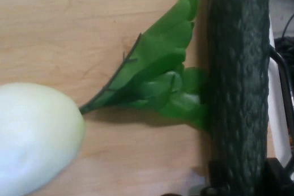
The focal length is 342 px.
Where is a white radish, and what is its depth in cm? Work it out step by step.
Position in the image: (32, 136)
Edge pixels: (42, 85), (42, 186)
Size in pixels = 186 − 85 = 101 px
Real size ≈ 5.2 cm
Distance from the camera = focal length × real size ÷ size in pixels = 342 × 5.2 ÷ 101 = 17.6 cm
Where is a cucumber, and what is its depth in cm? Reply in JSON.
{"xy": [238, 101], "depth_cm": 17.8}
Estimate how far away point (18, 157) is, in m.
0.157
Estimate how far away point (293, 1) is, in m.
0.751
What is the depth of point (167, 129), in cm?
21.6
